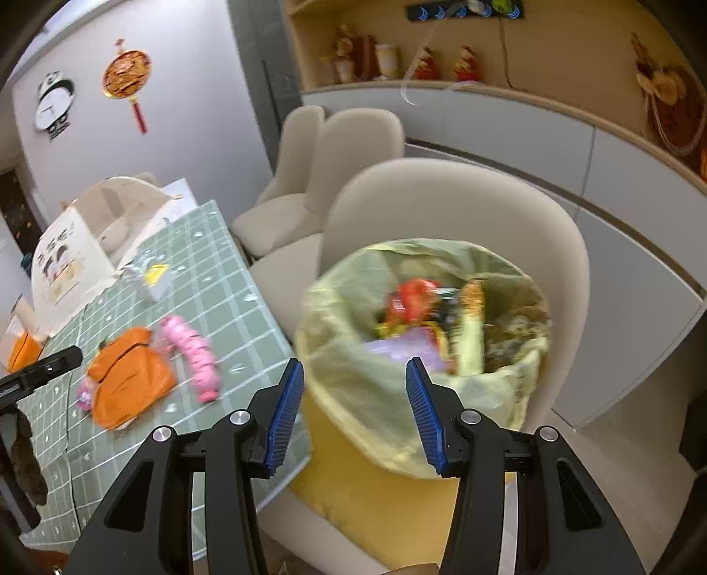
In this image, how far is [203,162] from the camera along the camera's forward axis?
1.651 meters

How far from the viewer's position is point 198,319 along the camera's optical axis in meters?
0.333

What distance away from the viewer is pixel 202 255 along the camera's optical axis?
447 mm

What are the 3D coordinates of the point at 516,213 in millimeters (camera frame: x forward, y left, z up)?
(258, -182, 94)

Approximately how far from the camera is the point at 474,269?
309 millimetres

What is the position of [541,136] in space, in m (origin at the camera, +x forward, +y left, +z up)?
(0.423, -0.418, 0.359)

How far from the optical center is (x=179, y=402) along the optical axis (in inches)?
9.70

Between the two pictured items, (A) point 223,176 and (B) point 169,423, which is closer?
(B) point 169,423

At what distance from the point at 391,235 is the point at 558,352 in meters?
0.258

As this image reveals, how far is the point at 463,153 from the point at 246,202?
1.899 metres

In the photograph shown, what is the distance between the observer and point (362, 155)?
73.8cm

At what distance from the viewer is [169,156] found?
1452mm

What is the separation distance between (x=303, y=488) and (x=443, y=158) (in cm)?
88.1

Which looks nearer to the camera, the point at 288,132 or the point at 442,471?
the point at 442,471

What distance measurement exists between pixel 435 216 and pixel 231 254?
32.7 centimetres

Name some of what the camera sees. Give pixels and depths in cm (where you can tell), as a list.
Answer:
- pink segmented wrapper (195, 354): 26.2 cm
- pale green bag (354, 367): 19.3 cm
- red wrapper (411, 301): 27.8 cm
- cream bag (84, 248)
- orange packet (128, 381): 23.1 cm

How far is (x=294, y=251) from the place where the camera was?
0.990 meters

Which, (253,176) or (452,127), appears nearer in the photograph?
(452,127)
